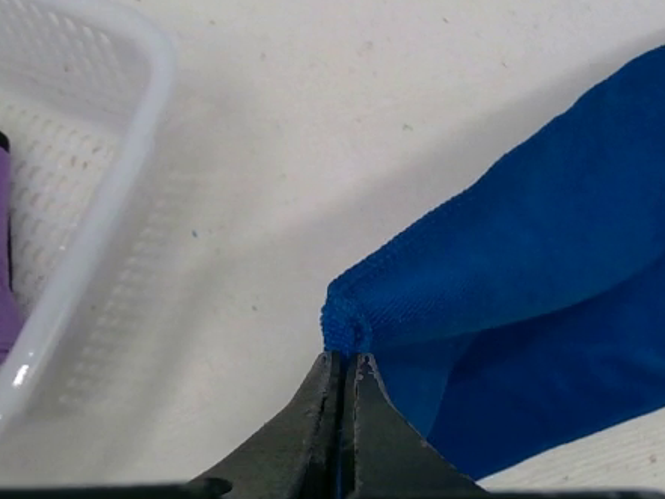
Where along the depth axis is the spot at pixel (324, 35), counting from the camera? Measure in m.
0.421 m.
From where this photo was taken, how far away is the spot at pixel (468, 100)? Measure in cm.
40.6 cm.
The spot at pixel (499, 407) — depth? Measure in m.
0.344 m.
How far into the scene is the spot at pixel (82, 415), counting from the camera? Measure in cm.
36.8 cm.
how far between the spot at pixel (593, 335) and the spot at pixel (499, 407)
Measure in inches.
2.9 in.
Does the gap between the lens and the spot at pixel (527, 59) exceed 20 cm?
Yes.
